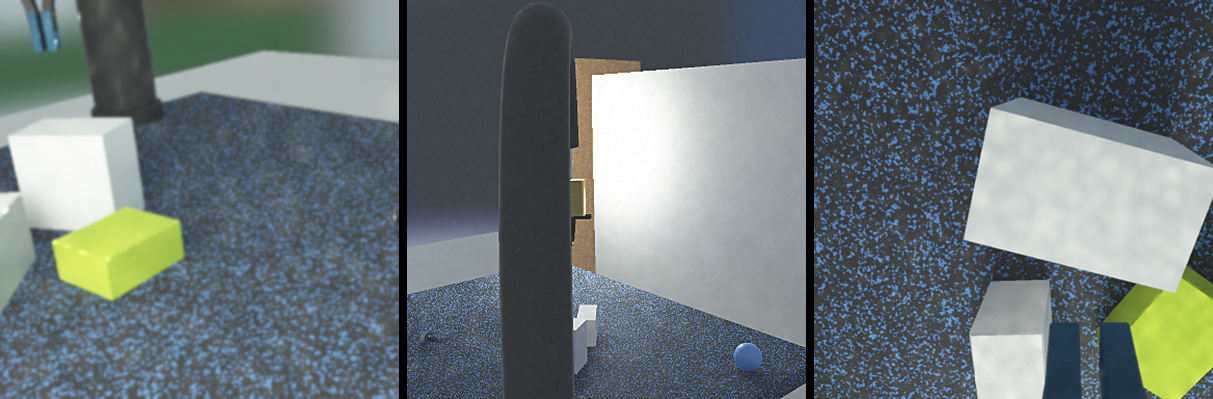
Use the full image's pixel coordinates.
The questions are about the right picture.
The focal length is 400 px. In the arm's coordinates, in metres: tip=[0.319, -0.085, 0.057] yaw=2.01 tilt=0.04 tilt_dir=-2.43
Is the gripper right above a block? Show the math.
Block: pixel (1089, 193)
Going straight down, the gripper lands at: (1083, 237)
Offset right in the picture ≈ 0.002 m
Offset up in the picture ≈ 0.016 m
Picture right, in the arm's axes = (cos(yaw), sin(yaw)) = (cos(2.01), sin(2.01)) = (-0.425, 0.905)
Picture up, in the arm's axes = (-sin(yaw), cos(yaw)) = (-0.905, -0.425)
Move = offset right × picture right + offset up × picture up = 0.002 × (-0.425, 0.905) + 0.016 × (-0.905, -0.425) = (-0.015, -0.005) m
Goal = tip + move = (0.319, -0.085) + (-0.015, -0.005) = (0.304, -0.090) m
Length of the move = √((-0.015)² + (-0.005)²) = 0.016 m
Lined up (within 0.02 m)? 0.016 < 0.02, so yes
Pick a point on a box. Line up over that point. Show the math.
Box: pixel (1180, 332)
Going straight down, the gripper lands at: (1083, 237)
Offset right in the picture ≈ 0.051 m
Offset up in the picture ≈ -0.073 m
Picture right, in the arm's axes = (cos(yaw), sin(yaw)) = (cos(2.01), sin(2.01)) = (-0.425, 0.905)
Picture up, in the arm's axes = (-sin(yaw), cos(yaw)) = (-0.905, -0.425)
Move = offset right × picture right + offset up × picture up = 0.051 × (-0.425, 0.905) + (-0.073) × (-0.905, -0.425) = (0.044, 0.077) m
Goal = tip + move = (0.319, -0.085) + (0.044, 0.077) = (0.363, -0.008) m
Length of the move = √(0.044² + 0.077²) = 0.089 m
Lined up already (within 0.02 m)? 0.089 ≥ 0.02, so no
